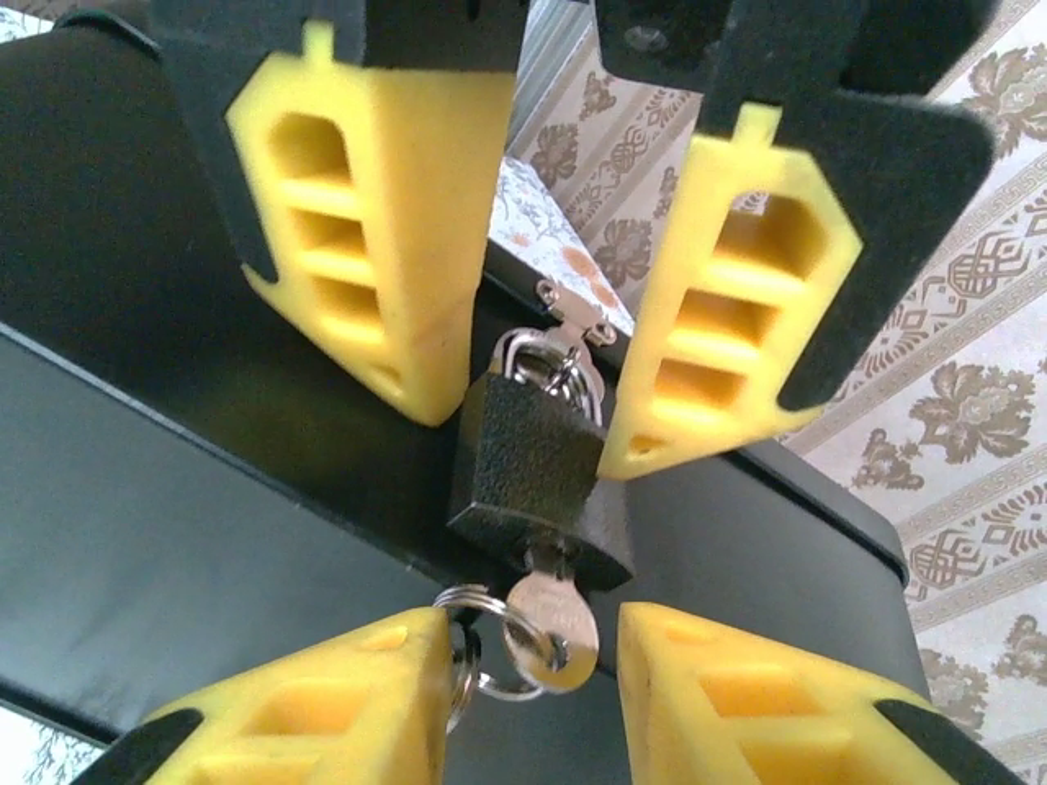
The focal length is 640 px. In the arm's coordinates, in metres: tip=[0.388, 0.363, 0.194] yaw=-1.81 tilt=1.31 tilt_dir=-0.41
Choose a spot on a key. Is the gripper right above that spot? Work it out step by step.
Key: pixel (547, 597)
Where the gripper would land: (536, 635)
Offset right in the image ≈ -0.002 m
Offset up in the image ≈ 0.004 m
Image right, in the arm's axes = (cos(yaw), sin(yaw)) = (cos(-1.81), sin(-1.81)) = (-0.237, -0.972)
Image up, in the arm's axes = (-sin(yaw), cos(yaw)) = (0.972, -0.237)
Move = offset right × image right + offset up × image up = -0.002 × (-0.237, -0.972) + 0.004 × (0.972, -0.237) = (0.004, 0.001) m
Goal = tip + move = (0.388, 0.363) + (0.004, 0.001) = (0.392, 0.364) m
Distance to move = √(0.004² + 0.001²) = 0.004 m
Lined up (within 0.02 m)? 0.004 < 0.02, so yes
